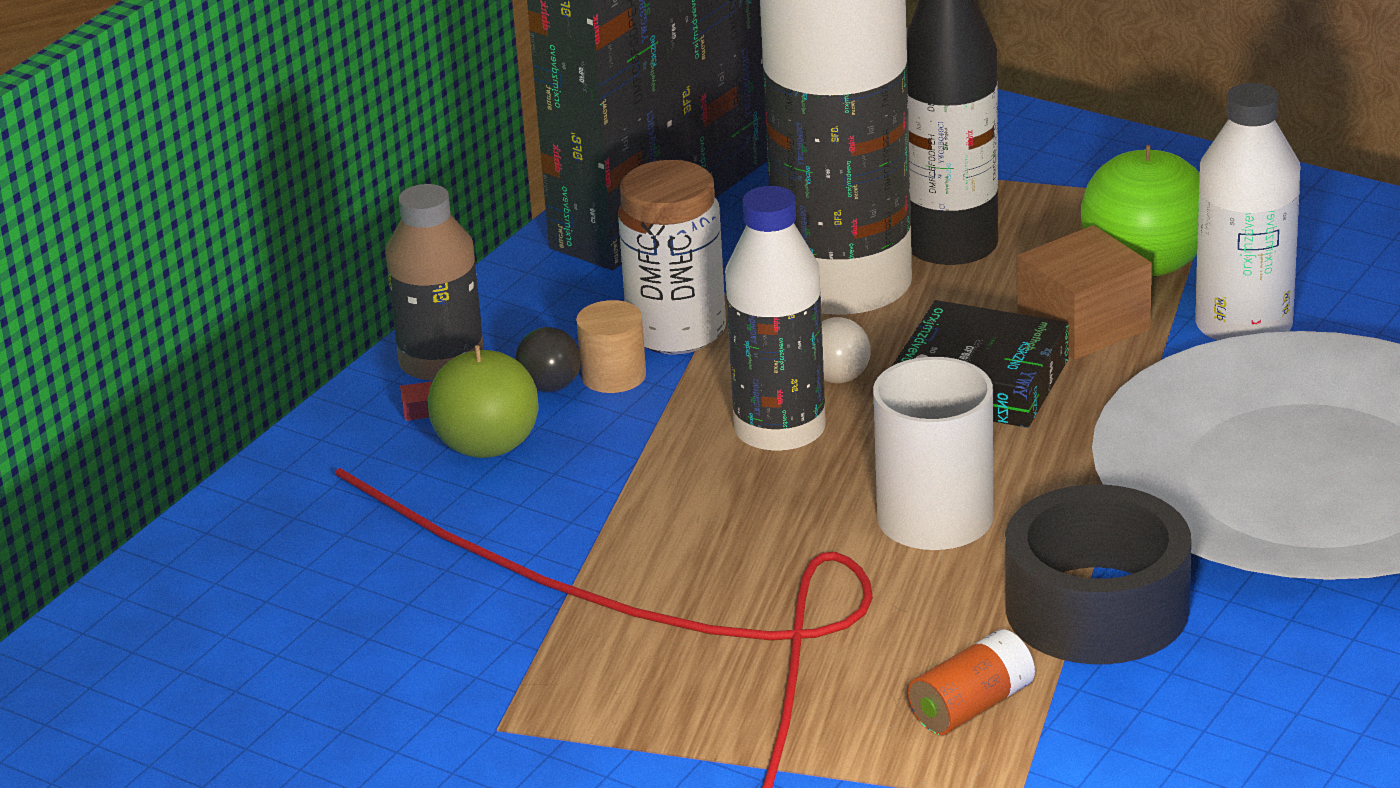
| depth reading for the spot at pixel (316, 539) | 199 cm |
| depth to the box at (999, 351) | 207 cm |
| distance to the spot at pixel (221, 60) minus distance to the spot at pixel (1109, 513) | 44 cm |
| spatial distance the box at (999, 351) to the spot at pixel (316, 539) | 42 cm |
